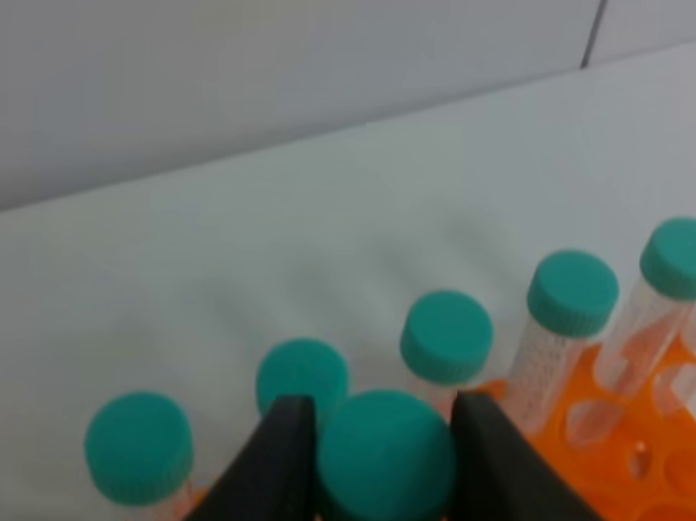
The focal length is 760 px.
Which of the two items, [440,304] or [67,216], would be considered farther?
[67,216]

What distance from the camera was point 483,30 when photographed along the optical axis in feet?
1.356

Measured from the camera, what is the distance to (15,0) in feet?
0.999

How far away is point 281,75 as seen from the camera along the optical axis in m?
0.380

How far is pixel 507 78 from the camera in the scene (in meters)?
0.446

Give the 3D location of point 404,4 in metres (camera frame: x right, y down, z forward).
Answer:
(0.028, -0.127, 0.381)

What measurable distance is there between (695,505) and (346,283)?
6.37 inches

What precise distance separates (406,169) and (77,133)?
0.158 m

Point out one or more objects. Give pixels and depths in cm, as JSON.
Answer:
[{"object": "test tube", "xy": [385, 462], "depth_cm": 10.5}]

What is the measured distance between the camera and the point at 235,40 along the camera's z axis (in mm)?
356

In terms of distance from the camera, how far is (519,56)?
43.8 centimetres

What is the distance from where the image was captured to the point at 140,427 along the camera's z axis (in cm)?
16.0

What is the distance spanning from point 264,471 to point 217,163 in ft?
1.015

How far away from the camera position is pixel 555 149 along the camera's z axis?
16.08 inches

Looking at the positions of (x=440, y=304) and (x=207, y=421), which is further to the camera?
(x=207, y=421)

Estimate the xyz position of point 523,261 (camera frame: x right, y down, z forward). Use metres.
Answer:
(0.080, 0.001, 0.349)

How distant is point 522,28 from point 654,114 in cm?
9.1

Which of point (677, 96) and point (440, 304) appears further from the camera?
point (677, 96)
